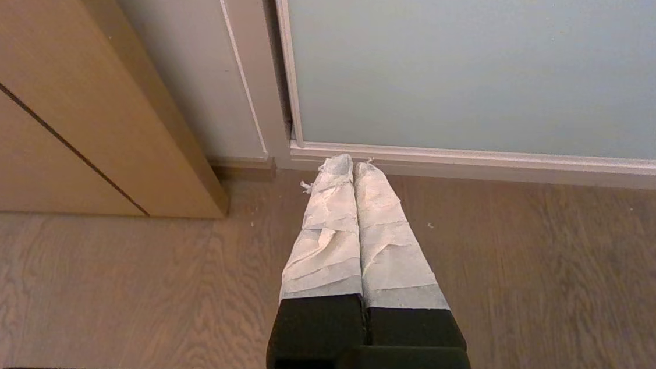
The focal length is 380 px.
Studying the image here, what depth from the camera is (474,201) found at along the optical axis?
78.8 centimetres

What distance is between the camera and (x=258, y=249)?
0.73 metres

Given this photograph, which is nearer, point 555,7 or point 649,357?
point 555,7

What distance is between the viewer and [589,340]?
67.0 cm

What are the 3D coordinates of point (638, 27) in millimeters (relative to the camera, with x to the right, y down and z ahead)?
(385, -195, 474)

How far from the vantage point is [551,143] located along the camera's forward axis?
0.72 metres

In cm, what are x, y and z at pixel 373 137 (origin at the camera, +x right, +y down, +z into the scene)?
(8.8, -9.0, 73.1)

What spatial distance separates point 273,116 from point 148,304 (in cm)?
42.0

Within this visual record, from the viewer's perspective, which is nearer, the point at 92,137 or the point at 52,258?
the point at 92,137

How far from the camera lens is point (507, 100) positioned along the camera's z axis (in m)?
0.61

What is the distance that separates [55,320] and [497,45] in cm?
86.5

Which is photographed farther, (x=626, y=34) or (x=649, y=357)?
(x=649, y=357)

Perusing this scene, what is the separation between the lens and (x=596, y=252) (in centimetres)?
74.2

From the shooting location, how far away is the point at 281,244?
29.03 inches

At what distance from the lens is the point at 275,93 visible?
23.02 inches

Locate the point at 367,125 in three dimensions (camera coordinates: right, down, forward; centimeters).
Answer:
(7.3, -10.8, 68.9)

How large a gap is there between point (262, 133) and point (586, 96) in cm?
53.2

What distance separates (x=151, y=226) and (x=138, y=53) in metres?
0.46

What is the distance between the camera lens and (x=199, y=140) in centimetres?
68.5

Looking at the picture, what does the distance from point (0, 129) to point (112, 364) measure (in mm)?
424

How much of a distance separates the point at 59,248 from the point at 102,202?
0.17 m
